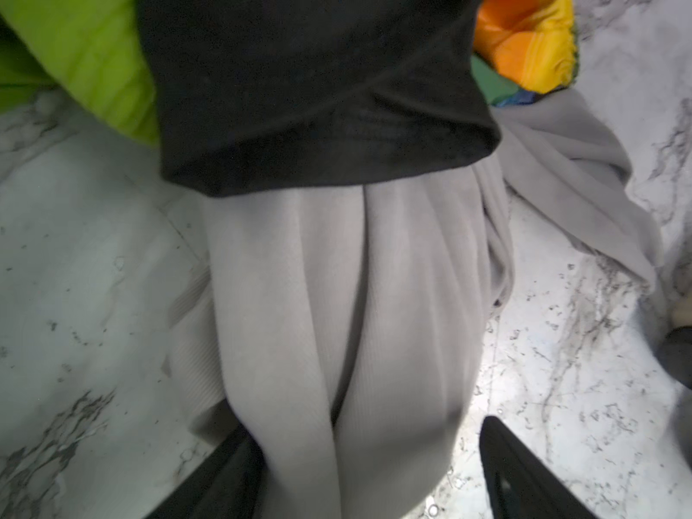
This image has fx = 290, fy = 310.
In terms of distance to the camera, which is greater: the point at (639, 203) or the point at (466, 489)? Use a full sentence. Out of the point at (639, 203) and the point at (466, 489), the one further from the camera is the point at (639, 203).
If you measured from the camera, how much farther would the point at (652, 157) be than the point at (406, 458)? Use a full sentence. The depth gap between the point at (406, 458) and the farther point at (652, 157) is 0.105m.
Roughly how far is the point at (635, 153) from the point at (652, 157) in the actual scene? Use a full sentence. The distance of the point at (635, 153) from the point at (652, 157) is about 0.015m.
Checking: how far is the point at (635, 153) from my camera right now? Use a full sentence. The camera sees the point at (635, 153) at a depth of 0.186m.
